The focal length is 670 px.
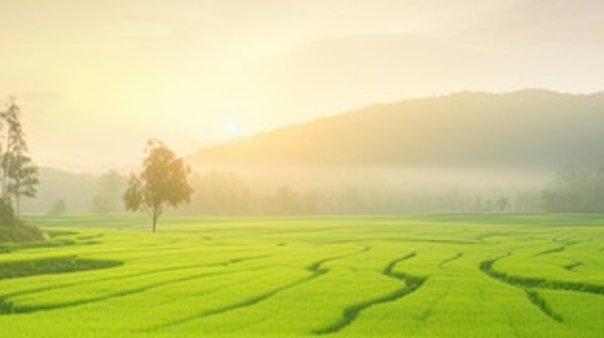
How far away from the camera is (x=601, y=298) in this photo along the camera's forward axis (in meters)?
23.2

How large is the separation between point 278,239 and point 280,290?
41817 millimetres

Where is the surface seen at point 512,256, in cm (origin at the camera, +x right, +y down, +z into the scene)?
(1482, 615, 4525)

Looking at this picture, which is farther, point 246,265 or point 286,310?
point 246,265

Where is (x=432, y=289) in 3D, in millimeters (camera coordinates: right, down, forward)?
(5326, 4886, 26532)

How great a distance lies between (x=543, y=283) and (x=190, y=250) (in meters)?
27.9

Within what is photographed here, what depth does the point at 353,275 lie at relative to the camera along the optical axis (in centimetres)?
3188

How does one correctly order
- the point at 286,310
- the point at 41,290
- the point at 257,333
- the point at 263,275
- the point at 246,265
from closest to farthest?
1. the point at 257,333
2. the point at 286,310
3. the point at 41,290
4. the point at 263,275
5. the point at 246,265

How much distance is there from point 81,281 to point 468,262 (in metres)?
22.7

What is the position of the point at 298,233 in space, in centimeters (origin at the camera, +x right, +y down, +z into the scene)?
(-27, 768, 7925)

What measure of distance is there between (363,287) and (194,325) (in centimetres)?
1036

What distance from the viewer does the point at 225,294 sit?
24.5m

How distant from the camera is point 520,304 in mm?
21810

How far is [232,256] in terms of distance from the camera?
146 feet

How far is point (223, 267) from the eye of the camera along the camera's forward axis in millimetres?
36673

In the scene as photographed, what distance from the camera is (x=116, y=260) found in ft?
137

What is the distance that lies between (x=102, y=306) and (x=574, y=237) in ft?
196

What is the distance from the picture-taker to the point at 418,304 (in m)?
22.0

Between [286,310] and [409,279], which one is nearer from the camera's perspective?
[286,310]

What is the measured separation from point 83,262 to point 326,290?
2153 cm

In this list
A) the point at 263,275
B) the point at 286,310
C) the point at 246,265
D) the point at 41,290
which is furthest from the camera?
the point at 246,265

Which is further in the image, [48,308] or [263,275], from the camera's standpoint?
[263,275]

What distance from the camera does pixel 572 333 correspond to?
16038 mm
